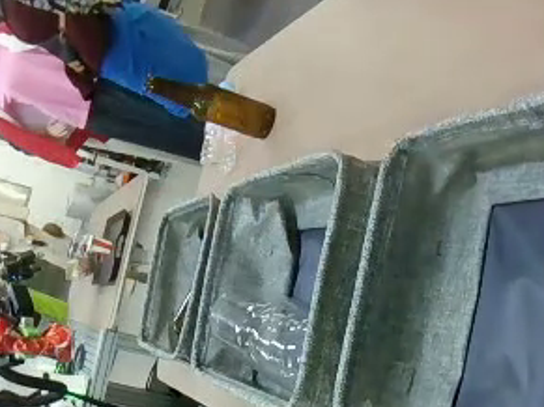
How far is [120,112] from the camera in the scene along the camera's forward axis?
2999 mm

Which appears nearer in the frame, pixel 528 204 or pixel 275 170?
pixel 528 204

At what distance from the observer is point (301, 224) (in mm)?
779

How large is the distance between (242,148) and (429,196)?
0.61 metres

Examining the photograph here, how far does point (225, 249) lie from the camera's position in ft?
2.56

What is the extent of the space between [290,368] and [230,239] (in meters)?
0.23

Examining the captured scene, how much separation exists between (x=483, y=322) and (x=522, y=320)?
0.124 feet

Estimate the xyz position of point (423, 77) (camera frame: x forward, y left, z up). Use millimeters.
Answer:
(652, -148, 126)

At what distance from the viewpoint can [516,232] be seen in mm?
456

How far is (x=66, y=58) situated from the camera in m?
2.47

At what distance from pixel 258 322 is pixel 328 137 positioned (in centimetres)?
26.6

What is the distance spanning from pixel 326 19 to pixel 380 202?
1.675ft

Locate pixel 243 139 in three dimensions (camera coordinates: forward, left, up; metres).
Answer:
(1.102, 0.045, 0.106)

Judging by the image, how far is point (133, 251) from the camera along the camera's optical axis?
93.02 inches

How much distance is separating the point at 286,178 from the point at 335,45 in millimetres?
277

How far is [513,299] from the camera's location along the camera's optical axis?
44.0 centimetres

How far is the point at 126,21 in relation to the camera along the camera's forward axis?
236.7 cm

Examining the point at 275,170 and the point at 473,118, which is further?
the point at 275,170

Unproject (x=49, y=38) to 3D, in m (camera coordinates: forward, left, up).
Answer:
(2.334, 0.796, 0.619)

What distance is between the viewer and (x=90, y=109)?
2.93m
